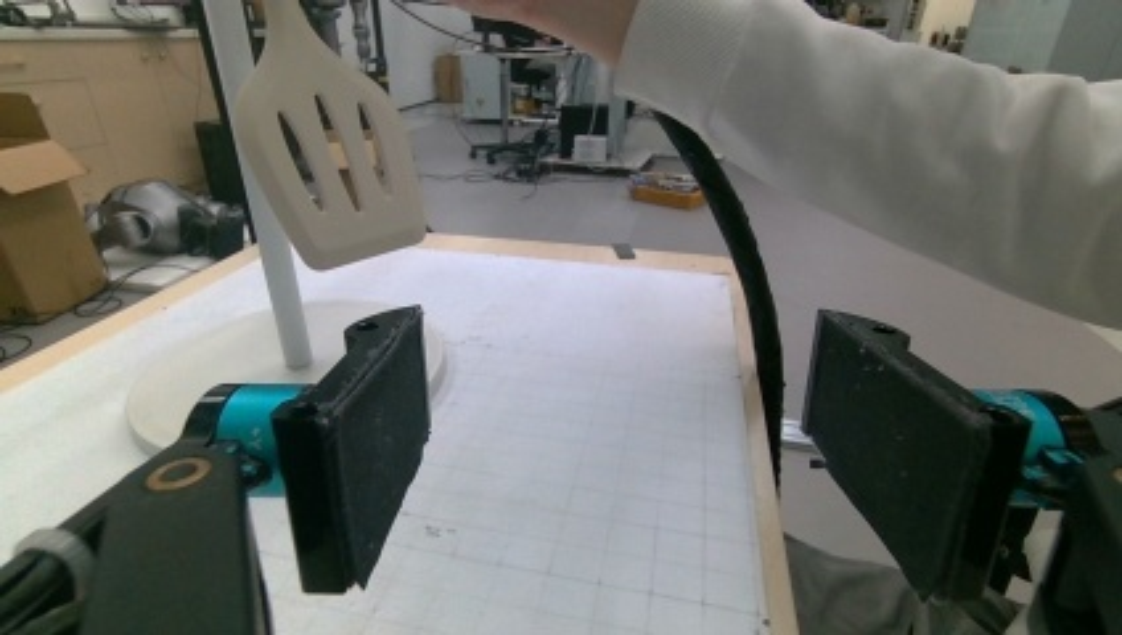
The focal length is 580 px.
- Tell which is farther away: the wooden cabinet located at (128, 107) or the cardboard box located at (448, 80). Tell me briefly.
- It's the cardboard box.
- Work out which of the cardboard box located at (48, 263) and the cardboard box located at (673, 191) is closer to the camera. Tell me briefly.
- The nearer one is the cardboard box located at (48, 263).
